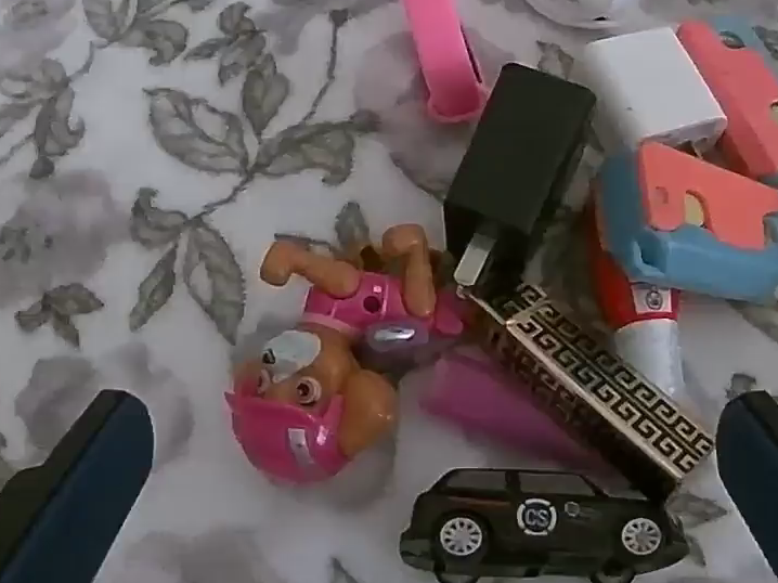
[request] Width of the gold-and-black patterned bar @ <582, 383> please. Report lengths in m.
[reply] The breadth of the gold-and-black patterned bar @ <582, 383> is about 0.024 meters.
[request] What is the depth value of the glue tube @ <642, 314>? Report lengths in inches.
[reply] From where the picture was taken, the glue tube @ <642, 314> is about 7.3 inches away.
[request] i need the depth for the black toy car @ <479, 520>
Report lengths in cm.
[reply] From the lens, the black toy car @ <479, 520> is about 14.7 centimeters away.
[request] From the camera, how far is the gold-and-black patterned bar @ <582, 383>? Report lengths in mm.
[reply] Along the camera's viewing axis, the gold-and-black patterned bar @ <582, 383> is 169 millimeters out.
